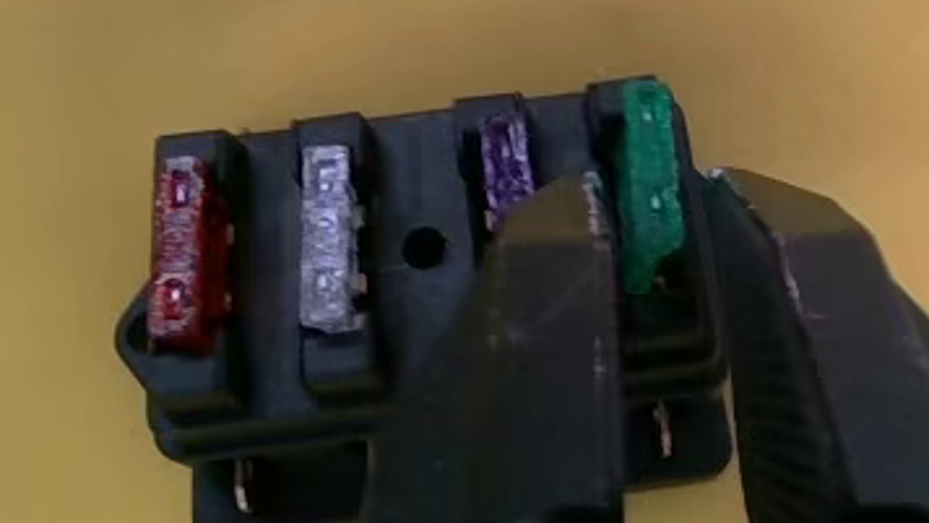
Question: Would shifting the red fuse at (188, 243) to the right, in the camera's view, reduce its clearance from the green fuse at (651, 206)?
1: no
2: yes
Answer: 2

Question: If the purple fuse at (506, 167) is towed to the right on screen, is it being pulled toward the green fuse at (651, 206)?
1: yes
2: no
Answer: 1

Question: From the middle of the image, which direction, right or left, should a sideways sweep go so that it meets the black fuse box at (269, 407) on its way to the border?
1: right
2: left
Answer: 2

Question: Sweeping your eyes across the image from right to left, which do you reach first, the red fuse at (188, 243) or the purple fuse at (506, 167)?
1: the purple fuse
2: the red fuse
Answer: 1

